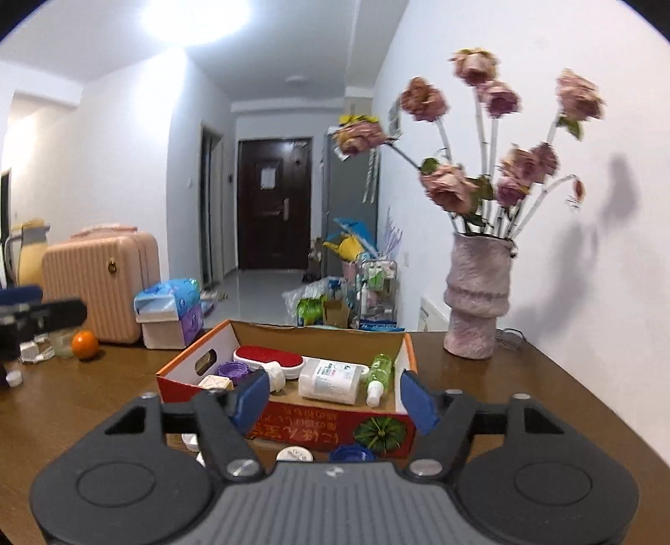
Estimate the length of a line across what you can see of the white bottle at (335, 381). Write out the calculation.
Actual size ≈ 8.6 cm
Opposite edges: (298, 377), (358, 385)
Size in the image = √((358 − 298)² + (385 − 377)²) = 61 px
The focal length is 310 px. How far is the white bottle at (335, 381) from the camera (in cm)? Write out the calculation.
Depth = focal length × actual size / size in the image = 310 × 8.6 / 61 = 43.7 cm
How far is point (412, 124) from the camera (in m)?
1.66
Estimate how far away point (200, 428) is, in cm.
7.1
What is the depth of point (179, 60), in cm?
204.9
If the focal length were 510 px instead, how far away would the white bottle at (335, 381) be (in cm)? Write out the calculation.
Depth = focal length × actual size / size in the image = 510 × 8.6 / 61 = 71.9 cm
